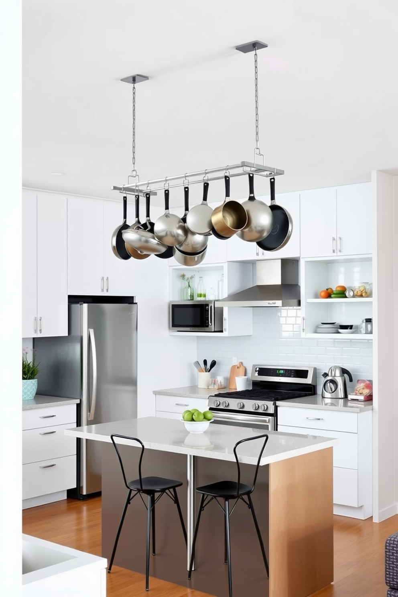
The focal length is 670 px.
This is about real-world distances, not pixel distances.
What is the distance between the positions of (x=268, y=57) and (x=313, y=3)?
20.8 inches

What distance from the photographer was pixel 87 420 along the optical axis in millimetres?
5879

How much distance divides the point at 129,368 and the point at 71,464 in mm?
1013

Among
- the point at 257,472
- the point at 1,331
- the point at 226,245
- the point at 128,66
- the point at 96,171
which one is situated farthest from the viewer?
the point at 226,245

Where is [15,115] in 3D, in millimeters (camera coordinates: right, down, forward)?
(-386, -384, 1409)

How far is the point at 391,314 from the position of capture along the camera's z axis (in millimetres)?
5469

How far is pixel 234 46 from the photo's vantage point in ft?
8.97

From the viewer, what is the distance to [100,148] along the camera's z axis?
14.5 ft

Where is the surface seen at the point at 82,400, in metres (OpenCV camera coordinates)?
(-1.02, 0.89, 5.89)

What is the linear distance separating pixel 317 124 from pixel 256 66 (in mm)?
1140

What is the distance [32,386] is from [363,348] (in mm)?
2924

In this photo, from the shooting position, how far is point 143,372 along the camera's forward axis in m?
6.54

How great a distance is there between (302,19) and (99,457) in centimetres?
446

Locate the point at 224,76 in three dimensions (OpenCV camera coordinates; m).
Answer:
(0.12, -1.02, 3.09)

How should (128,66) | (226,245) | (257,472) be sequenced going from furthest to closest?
(226,245)
(257,472)
(128,66)

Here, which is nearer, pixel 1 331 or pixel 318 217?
pixel 1 331

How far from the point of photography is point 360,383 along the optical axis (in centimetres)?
564

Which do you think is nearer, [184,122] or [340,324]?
[184,122]

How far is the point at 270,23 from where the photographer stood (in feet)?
8.27

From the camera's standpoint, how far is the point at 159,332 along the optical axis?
266 inches

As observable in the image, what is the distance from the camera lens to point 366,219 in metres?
5.52

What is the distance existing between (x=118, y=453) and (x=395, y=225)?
2.93 m

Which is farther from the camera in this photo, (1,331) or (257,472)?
(257,472)
